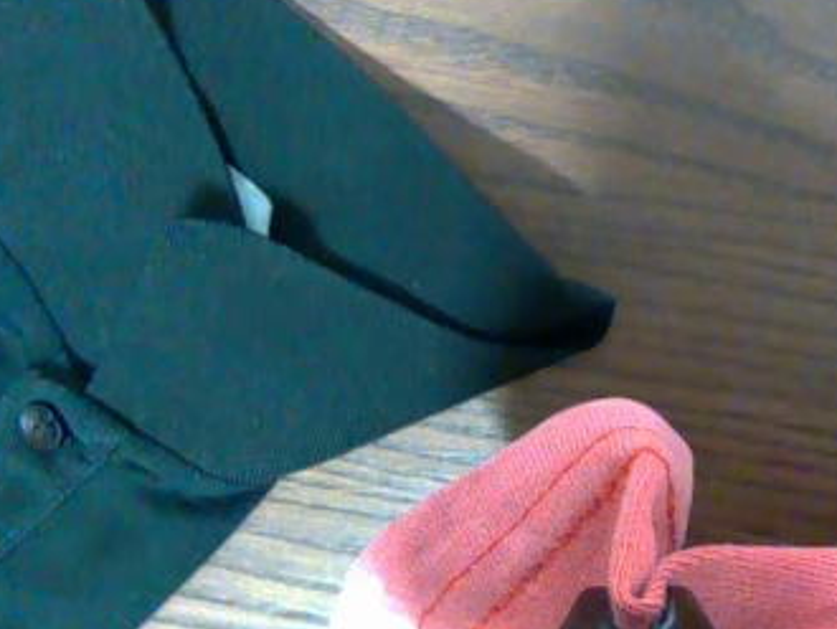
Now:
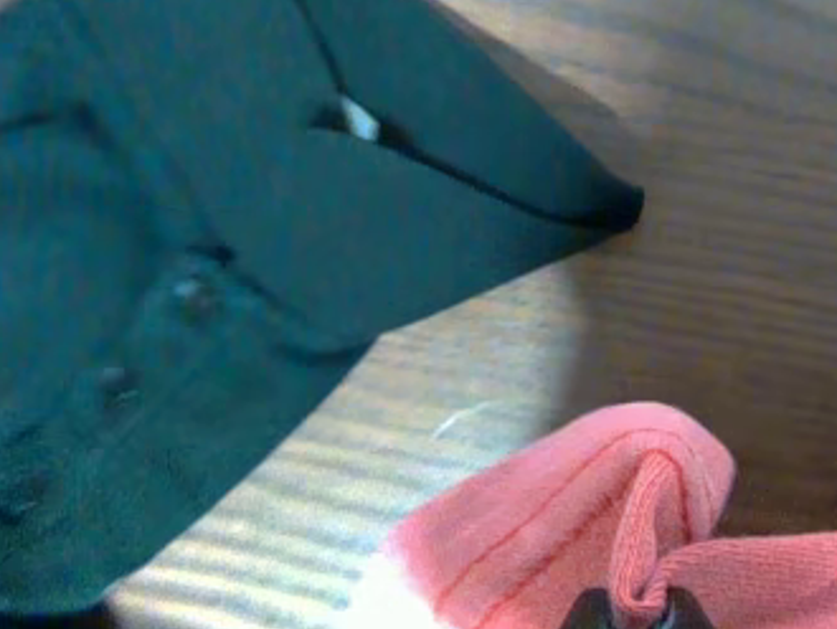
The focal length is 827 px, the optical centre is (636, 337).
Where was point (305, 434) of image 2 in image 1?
[191, 596]
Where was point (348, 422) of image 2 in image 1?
[249, 577]
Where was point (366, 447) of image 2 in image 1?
[269, 609]
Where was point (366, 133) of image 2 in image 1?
[260, 220]
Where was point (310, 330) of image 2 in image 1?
[191, 472]
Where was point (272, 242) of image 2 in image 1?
[139, 359]
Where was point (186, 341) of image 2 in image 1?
[31, 484]
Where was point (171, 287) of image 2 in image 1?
[11, 416]
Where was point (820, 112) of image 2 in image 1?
out of view
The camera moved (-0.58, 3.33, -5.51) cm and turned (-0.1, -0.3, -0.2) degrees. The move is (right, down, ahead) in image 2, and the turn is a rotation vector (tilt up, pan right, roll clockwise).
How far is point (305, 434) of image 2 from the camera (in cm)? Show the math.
In image 1: (191, 596)
Lens distortion: small
Without the rotation = (191, 596) rotated by (0.1, 0.3, 0.2) degrees = (196, 592)
Shift in y = 592 - 434 = 158 px
Pixels from centre = 592 - 337 = 255 px
Depth = (focal length × move down - pixels from centre × move ahead) / shift = (827 × 3.33 - 255 × (-5.51)) / 158 = (2753.91 - (-1405.05)) / 158 = 4158.96 / 158 = 26.3 cm
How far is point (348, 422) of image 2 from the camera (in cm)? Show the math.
In image 1: (249, 577)
Lens distortion: small
Without the rotation = (249, 577) rotated by (0.1, 0.3, 0.2) degrees = (254, 574)
Shift in y = 574 - 422 = 152 px
Pixels from centre = 574 - 337 = 237 px
Depth = (focal length × move down - pixels from centre × move ahead) / shift = (827 × 3.33 - 237 × (-5.51)) / 152 = (2753.91 - (-1305.87)) / 152 = 4059.78 / 152 = 26.7 cm
